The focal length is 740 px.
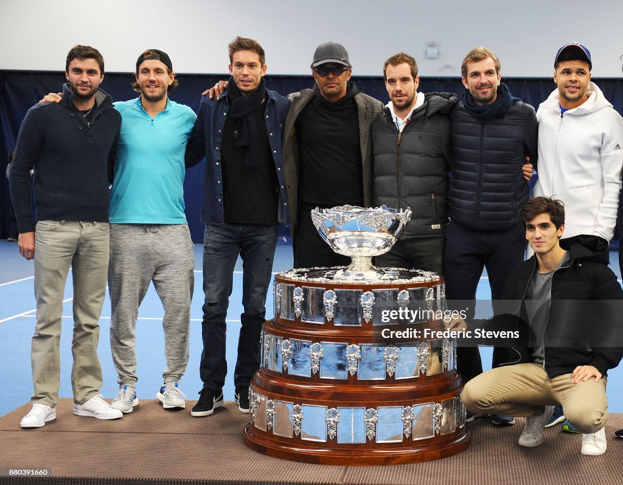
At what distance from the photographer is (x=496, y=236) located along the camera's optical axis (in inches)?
155

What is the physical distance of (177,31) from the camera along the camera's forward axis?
13.9 meters

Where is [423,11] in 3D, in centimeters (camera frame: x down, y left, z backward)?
(-413, -199, -1330)

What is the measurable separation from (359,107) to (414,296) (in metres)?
1.28

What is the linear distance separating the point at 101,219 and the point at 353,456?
1816 mm

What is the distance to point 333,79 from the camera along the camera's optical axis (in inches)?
163

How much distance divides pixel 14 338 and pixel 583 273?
4936 mm

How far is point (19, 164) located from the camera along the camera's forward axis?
12.8 feet

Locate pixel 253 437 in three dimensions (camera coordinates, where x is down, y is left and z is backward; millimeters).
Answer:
(940, 280, -3590)

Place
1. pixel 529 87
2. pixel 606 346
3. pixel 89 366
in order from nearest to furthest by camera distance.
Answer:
pixel 606 346 → pixel 89 366 → pixel 529 87

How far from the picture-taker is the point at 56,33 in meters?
14.2

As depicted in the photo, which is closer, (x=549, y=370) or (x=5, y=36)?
(x=549, y=370)

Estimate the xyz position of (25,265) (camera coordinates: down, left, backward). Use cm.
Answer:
(36, 439, -1144)

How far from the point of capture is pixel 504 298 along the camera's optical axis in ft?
12.2

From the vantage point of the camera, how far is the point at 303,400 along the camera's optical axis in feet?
11.1

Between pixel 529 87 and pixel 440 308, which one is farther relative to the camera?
pixel 529 87

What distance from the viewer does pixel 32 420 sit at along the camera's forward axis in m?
3.86

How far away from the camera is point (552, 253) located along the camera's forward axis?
3.60 meters

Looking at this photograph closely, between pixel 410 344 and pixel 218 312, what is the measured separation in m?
1.20

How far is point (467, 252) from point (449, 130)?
26.9 inches

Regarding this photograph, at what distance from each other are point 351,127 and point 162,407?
1.92 meters

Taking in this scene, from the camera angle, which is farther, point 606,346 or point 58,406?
point 58,406

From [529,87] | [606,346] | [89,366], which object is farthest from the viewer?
[529,87]
